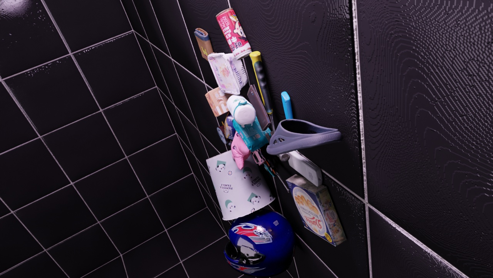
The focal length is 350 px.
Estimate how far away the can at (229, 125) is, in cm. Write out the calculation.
Opposite edges: (227, 115), (232, 139)
Physical size across the line of sight ≈ 9.6 cm
Apparent size = sqrt((232 - 227)^2 + (139 - 115)^2) = 25 px
Distance = focal length * physical size / apparent size = 350 * 9.6 / 25 = 134.4 cm
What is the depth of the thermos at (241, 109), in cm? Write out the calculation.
Opposite edges: (228, 98), (253, 121)
Physical size across the line of sight ≈ 10.3 cm
Apparent size = sqrt((253 - 228)^2 + (121 - 98)^2) = 34 px
Distance = focal length * physical size / apparent size = 350 * 10.3 / 34 = 106.0 cm
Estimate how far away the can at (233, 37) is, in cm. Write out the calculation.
Opposite edges: (223, 10), (245, 57)
Physical size across the line of sight ≈ 14.4 cm
Apparent size = sqrt((245 - 223)^2 + (57 - 10)^2) = 52 px
Distance = focal length * physical size / apparent size = 350 * 14.4 / 52 = 96.9 cm
